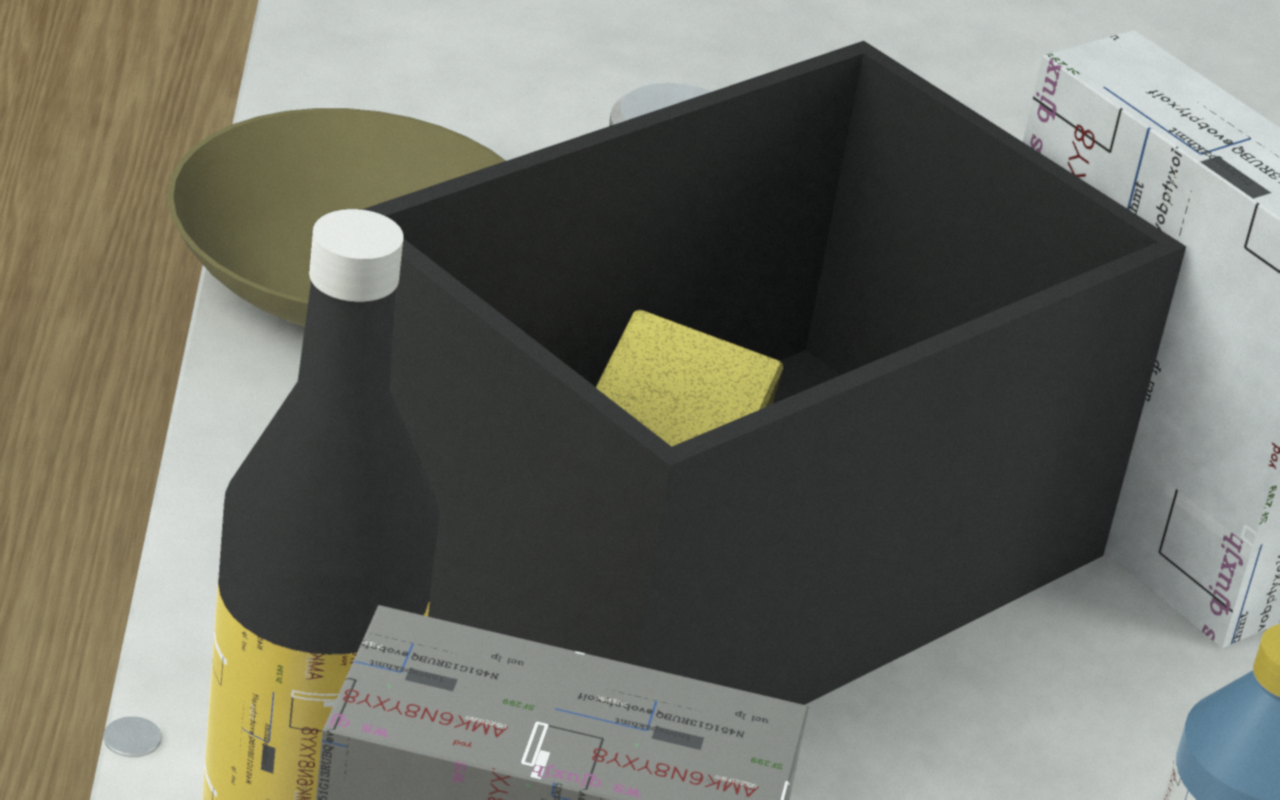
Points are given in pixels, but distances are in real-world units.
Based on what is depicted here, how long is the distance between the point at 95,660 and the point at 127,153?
80.6 centimetres

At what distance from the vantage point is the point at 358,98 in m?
1.760

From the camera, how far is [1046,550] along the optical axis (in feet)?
4.836

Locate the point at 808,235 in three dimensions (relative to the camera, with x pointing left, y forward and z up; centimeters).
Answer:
(-8.0, 156.5, 7.8)

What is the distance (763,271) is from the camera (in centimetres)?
155.6

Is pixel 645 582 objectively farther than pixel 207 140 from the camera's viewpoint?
No

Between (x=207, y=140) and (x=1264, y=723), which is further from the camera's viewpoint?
(x=207, y=140)

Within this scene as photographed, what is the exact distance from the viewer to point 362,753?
3.341 feet

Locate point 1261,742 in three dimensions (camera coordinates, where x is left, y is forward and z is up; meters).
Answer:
(-0.230, 1.222, -0.127)

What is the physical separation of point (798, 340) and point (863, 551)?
0.257 m

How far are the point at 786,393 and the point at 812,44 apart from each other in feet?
1.164

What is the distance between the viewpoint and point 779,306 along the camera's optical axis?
158.0 centimetres

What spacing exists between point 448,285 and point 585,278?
0.157 metres

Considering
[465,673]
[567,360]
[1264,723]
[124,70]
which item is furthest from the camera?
[124,70]

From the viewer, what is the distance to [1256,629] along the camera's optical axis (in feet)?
4.850

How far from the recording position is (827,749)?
4.522 feet

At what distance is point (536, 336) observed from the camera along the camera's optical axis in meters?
1.464
